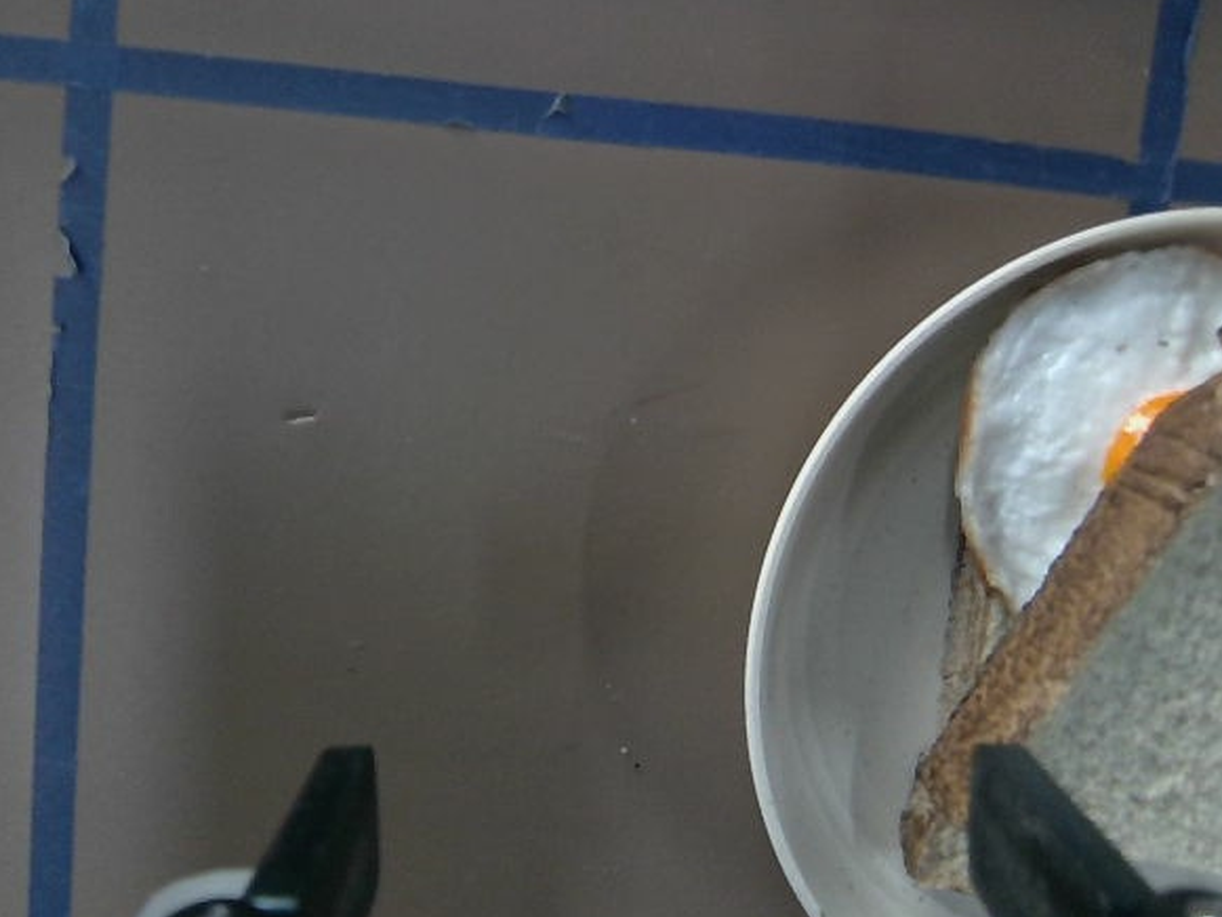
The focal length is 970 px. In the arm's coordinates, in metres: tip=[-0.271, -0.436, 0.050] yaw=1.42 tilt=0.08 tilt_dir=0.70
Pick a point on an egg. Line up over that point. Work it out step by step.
Egg: at (1103, 345)
Going straight down, the gripper lands at: (624, 624)
Error right in the image ≈ 0.095 m
Error up in the image ≈ 0.066 m
Image right, in the arm's axes = (cos(yaw), sin(yaw)) = (cos(1.42), sin(1.42)) = (0.150, 0.989)
Image up, in the arm's axes = (-sin(yaw), cos(yaw)) = (-0.989, 0.150)
Move = error right × image right + error up × image up = 0.095 × (0.150, 0.989) + 0.066 × (-0.989, 0.150) = (-0.051, 0.104) m
Target = tip + move = (-0.271, -0.436) + (-0.051, 0.104) = (-0.322, -0.332) m
Distance to move = √((-0.051)² + 0.104²) = 0.116 m
Lined up already (within 0.02 m)? 0.116 ≥ 0.02, so no
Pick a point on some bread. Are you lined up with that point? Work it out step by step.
Bread: at (1122, 676)
Going straight down, the gripper lands at: (624, 624)
Error right in the image ≈ 0.090 m
Error up in the image ≈ 0.005 m, ignoring height (the point only appears below the landing spot because of the viewpoint)
Image right, in the arm's axes = (cos(yaw), sin(yaw)) = (cos(1.42), sin(1.42)) = (0.150, 0.989)
Image up, in the arm's axes = (-sin(yaw), cos(yaw)) = (-0.989, 0.150)
Move = error right × image right + error up × image up = 0.090 × (0.150, 0.989) + 0.005 × (-0.989, 0.150) = (0.009, 0.090) m
Target = tip + move = (-0.271, -0.436) + (0.009, 0.090) = (-0.262, -0.346) m
Distance to move = √(0.009² + 0.090²) = 0.090 m
Lined up (within 0.02 m)? 0.090 ≥ 0.02, so no
